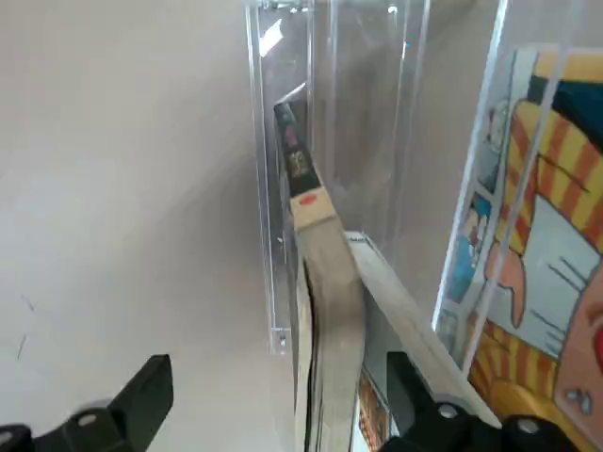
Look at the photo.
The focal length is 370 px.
For a straight-on approach to the striped cartoon cover @ (546,236), shift the end effector 8.0cm to the right and 5.7cm up.
In the left-right direction, the book @ (320,272) is displaced from the claw by 1.4cm to the right.
The distance between the camera and the book @ (320,272) comes out to 10.7cm.
